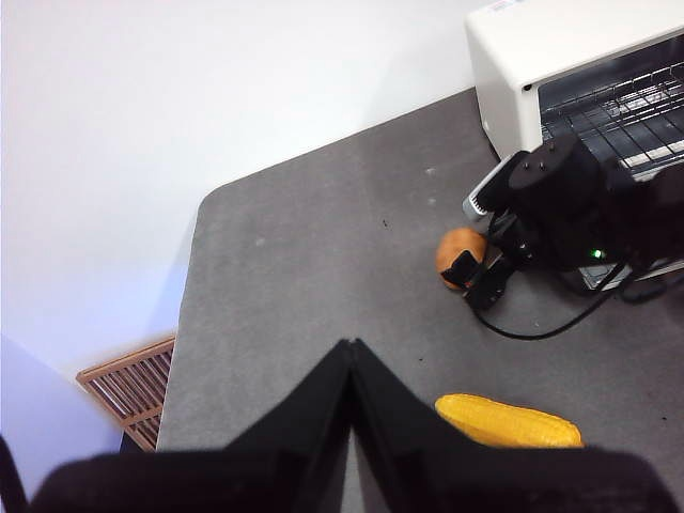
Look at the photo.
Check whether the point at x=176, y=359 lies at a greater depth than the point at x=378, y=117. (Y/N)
N
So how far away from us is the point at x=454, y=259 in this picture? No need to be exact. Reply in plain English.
The camera is 56 cm from the point at x=454, y=259.
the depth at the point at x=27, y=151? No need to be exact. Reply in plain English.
Roughly 85 cm from the viewpoint.
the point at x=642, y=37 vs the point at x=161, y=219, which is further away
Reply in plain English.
The point at x=161, y=219, it's more distant.
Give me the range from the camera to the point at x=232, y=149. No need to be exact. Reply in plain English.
Looks like 91 cm.
